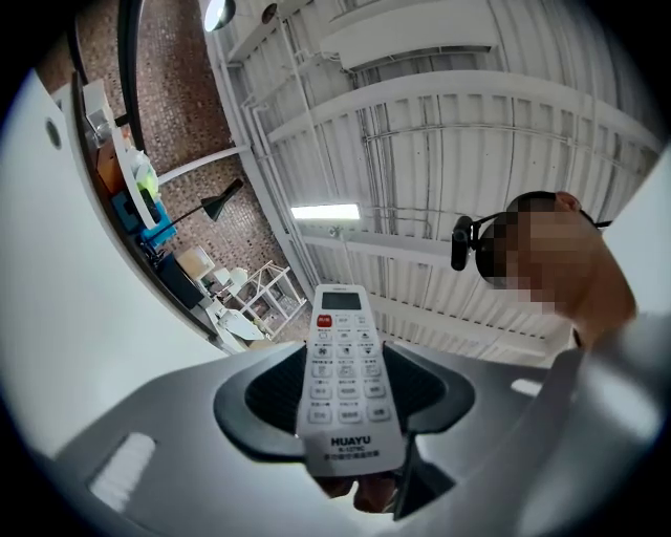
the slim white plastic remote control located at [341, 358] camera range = 98 millimetres
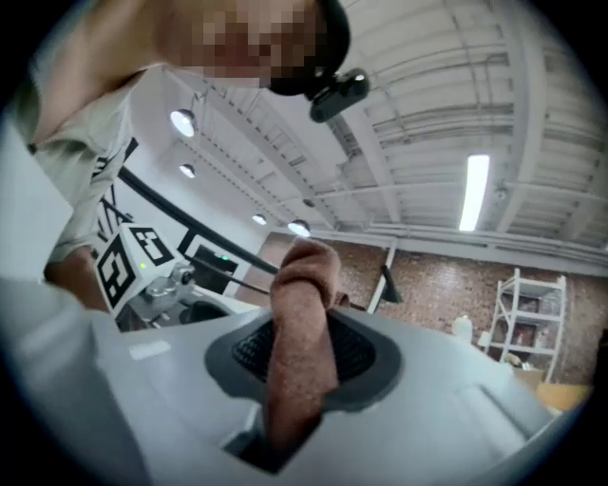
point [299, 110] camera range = 1505 millimetres
